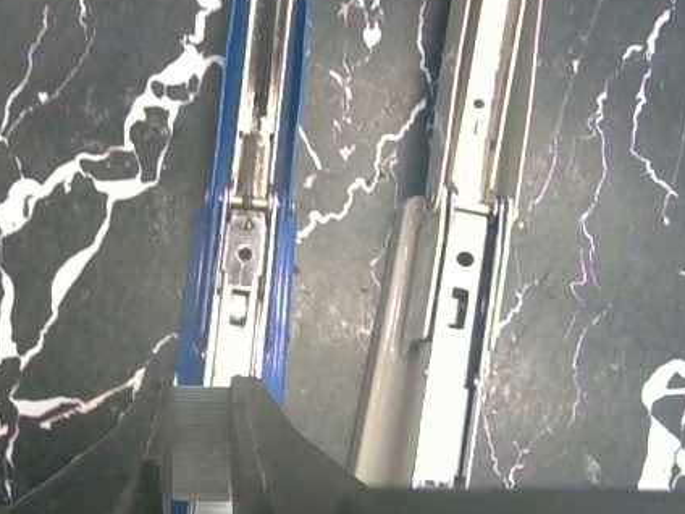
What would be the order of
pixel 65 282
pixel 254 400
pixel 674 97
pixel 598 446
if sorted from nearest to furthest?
pixel 254 400
pixel 65 282
pixel 598 446
pixel 674 97

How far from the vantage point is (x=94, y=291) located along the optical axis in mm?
213

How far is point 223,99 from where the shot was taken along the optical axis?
0.21 metres

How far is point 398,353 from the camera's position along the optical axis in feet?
0.71

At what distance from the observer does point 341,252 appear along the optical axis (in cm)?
23.0

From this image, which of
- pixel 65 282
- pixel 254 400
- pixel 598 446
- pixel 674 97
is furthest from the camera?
pixel 674 97

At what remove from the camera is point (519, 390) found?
231 millimetres

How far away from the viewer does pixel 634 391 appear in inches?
9.36

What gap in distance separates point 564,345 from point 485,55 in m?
0.09

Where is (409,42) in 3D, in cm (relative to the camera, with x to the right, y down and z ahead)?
(2.1, -7.2, 24.7)

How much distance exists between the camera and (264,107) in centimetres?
20.7

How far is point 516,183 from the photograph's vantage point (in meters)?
0.21

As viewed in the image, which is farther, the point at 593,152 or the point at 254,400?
the point at 593,152

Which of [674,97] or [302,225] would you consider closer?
[302,225]

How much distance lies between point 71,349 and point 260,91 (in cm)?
9.8

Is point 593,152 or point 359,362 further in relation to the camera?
point 593,152

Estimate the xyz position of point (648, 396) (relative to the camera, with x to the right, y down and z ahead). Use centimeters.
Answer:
(9.5, 4.4, 23.8)

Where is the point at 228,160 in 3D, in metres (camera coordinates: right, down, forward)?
(-0.033, -0.028, 0.203)

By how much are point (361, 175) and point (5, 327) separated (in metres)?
0.12

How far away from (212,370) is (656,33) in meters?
0.19

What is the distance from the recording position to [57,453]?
20.2 cm

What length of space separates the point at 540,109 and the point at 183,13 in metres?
0.12

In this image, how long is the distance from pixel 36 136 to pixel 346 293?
0.373 ft
